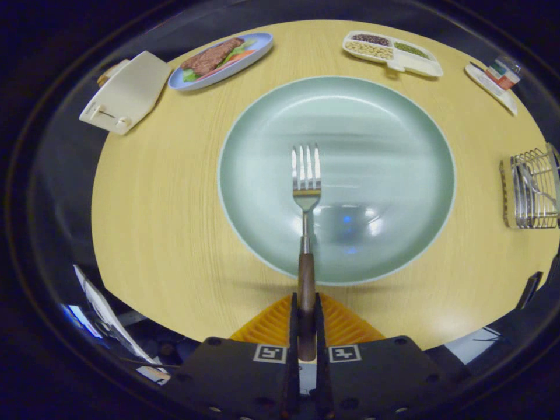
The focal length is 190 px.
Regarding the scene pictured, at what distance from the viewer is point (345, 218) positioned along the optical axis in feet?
0.467

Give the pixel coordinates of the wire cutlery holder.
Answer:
(537, 189)

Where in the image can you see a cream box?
(126, 93)

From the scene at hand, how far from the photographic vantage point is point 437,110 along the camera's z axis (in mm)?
130

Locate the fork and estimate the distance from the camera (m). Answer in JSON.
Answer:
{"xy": [305, 186], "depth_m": 0.151}

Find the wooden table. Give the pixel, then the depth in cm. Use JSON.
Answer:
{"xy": [155, 204], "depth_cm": 20.3}

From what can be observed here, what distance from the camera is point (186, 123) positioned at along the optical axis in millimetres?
209

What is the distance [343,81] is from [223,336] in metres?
0.346

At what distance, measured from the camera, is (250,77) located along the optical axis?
0.197 meters

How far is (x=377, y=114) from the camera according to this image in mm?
141

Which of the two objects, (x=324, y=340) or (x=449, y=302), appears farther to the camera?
(x=449, y=302)

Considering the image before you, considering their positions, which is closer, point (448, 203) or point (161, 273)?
point (448, 203)

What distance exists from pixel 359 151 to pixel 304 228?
0.296ft

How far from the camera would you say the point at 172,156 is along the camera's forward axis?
0.205 m

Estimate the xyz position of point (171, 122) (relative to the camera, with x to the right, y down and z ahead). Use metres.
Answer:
(-0.174, -0.151, 0.220)

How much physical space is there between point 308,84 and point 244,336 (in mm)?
232

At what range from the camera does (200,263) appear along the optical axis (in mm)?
178

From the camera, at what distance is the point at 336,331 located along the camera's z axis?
0.079 meters

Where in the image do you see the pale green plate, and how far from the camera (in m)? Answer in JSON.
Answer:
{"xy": [400, 128], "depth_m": 0.134}

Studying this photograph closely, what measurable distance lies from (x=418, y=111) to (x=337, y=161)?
0.337 ft

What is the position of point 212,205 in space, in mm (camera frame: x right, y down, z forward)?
(-69, -6, 180)

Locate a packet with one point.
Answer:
[499, 79]
